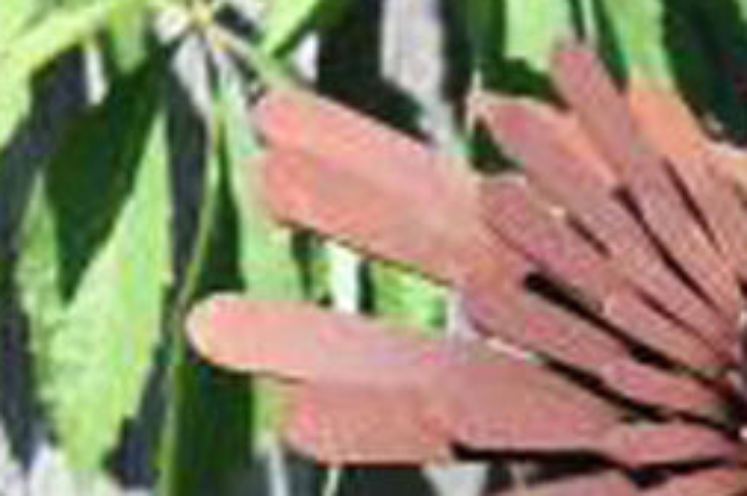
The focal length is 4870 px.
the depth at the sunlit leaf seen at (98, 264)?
105.6 centimeters
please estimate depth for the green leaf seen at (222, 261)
106.9 centimeters
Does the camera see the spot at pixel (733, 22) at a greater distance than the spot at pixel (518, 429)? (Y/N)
Y
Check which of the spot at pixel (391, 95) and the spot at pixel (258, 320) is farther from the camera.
the spot at pixel (391, 95)
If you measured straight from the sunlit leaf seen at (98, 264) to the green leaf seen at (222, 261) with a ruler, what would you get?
2.9 centimeters
